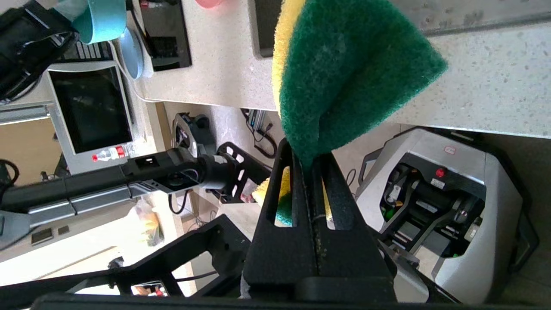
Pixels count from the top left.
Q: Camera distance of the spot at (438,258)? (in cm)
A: ~107.7cm
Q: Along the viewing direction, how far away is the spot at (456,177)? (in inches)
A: ~34.9in
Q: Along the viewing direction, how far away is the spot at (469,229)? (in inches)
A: ~38.8in
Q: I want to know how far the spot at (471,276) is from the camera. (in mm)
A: ~918mm
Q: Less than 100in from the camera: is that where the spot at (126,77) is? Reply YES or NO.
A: YES
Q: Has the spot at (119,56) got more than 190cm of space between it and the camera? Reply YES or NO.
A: NO
